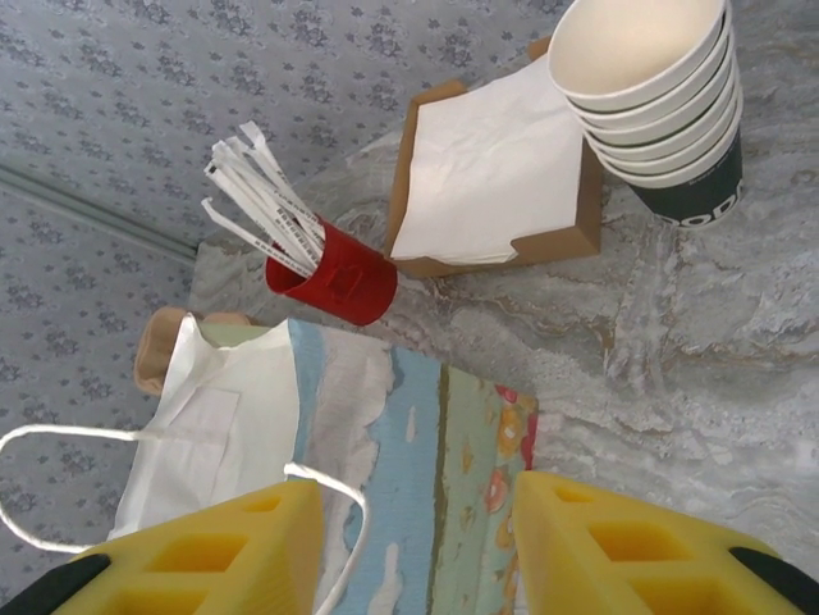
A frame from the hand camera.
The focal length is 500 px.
Q1. If the image were mistakenly rotated 180 degrees, which side of centre would the napkin box at (572, 242) land on, left or right?
A1. left

Q2. Is the napkin box at (572, 242) more or less of a hazard to an arm working on the left side of the view than to one on the right?
A2. less

Q3. If I draw an arrow from the gripper to the red cup, does it point left or right?
A3. left

